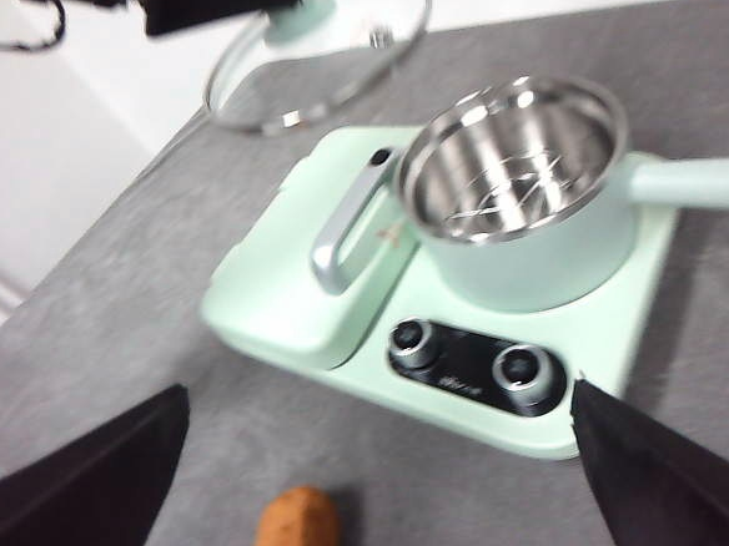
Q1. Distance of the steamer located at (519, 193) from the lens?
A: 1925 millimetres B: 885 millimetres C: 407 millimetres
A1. C

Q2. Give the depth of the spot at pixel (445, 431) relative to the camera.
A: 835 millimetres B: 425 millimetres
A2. B

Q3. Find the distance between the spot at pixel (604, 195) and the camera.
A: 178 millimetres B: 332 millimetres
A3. B

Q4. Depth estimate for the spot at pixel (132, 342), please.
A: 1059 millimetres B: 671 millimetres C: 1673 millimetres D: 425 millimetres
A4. B

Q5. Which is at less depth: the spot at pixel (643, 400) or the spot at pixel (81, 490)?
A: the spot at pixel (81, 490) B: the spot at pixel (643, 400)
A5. A

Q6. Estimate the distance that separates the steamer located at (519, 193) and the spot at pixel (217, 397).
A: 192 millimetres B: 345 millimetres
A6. B

